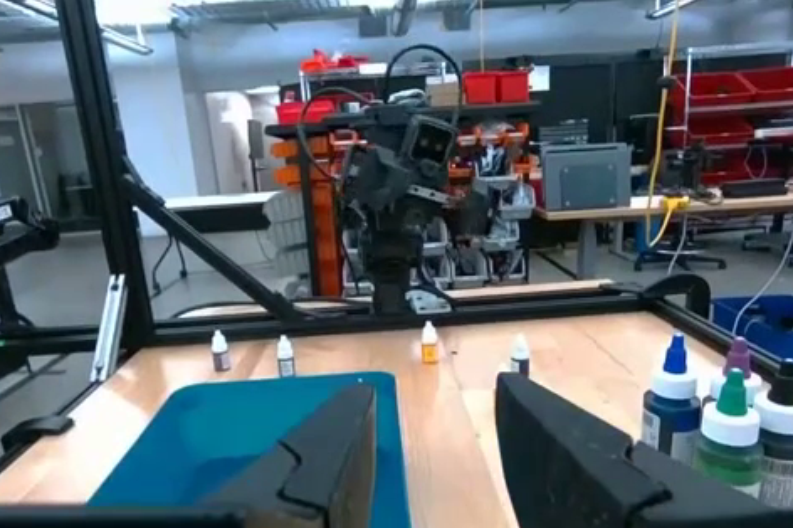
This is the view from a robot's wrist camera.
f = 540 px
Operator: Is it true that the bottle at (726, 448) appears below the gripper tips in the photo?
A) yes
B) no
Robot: A
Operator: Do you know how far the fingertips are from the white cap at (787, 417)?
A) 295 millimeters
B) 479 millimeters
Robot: A
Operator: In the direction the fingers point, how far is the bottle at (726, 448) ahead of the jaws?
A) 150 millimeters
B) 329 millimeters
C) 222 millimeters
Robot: A
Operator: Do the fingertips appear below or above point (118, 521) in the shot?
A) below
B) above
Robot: B
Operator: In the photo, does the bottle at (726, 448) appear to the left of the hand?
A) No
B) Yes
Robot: A
